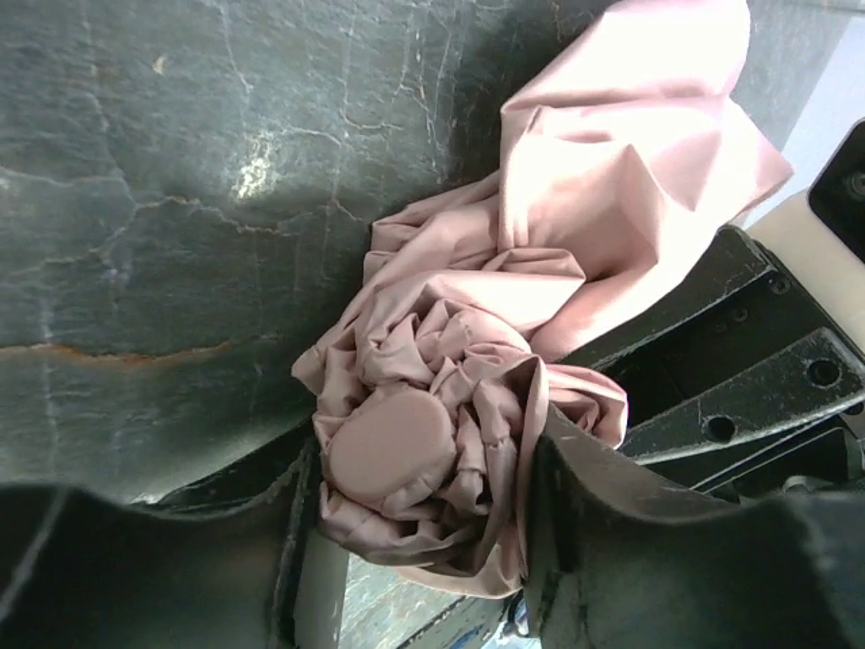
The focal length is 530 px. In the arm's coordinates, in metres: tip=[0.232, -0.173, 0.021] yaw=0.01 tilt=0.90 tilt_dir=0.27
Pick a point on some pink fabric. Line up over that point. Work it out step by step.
Pink fabric: at (631, 154)
Going straight down, the gripper lands at: (385, 367)
Error right in the image ≈ 0.051 m
Error up in the image ≈ 0.060 m
Image right, in the arm's axes = (cos(yaw), sin(yaw)) = (cos(0.01), sin(0.01)) = (1.000, 0.010)
Image up, in the arm's axes = (-sin(yaw), cos(yaw)) = (-0.010, 1.000)
Move = error right × image right + error up × image up = 0.051 × (1.000, 0.010) + 0.060 × (-0.010, 1.000) = (0.050, 0.061) m
Goal = tip + move = (0.232, -0.173) + (0.050, 0.061) = (0.282, -0.112) m
Length of the move = √(0.050² + 0.061²) = 0.079 m
Lined up already (within 0.02 m)? 0.079 ≥ 0.02, so no
